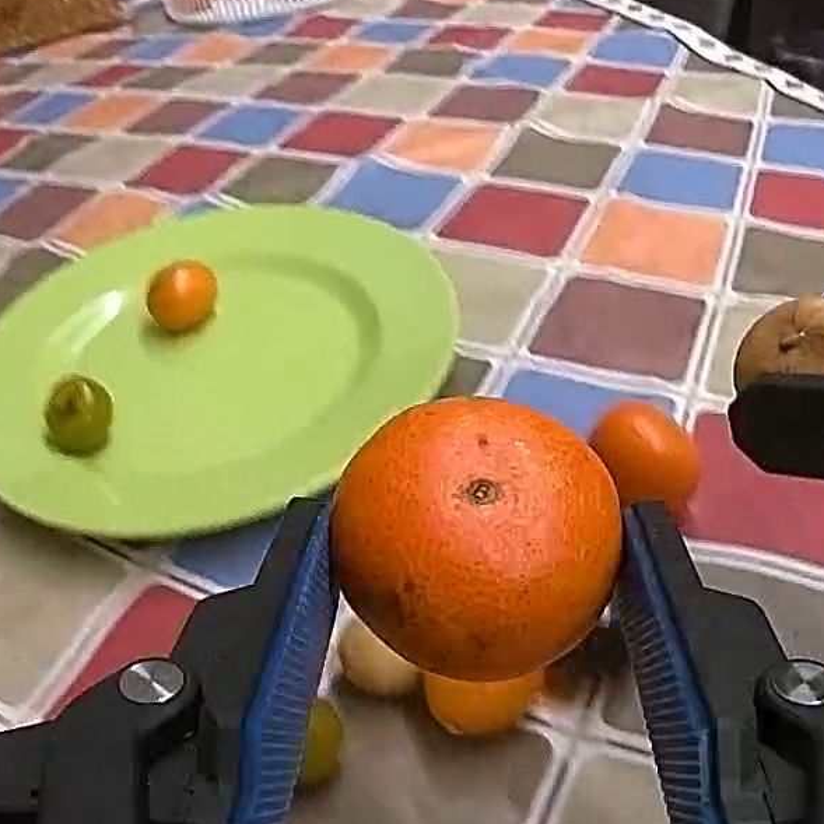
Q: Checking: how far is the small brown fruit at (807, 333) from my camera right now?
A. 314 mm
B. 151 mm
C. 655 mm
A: B
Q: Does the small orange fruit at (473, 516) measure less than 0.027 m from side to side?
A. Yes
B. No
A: B
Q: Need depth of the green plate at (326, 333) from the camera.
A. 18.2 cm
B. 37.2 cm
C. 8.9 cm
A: B
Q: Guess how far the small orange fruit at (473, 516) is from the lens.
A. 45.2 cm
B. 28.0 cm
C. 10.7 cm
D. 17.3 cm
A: C
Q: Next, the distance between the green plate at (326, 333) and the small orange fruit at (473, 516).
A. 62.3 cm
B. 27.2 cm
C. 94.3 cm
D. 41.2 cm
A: B
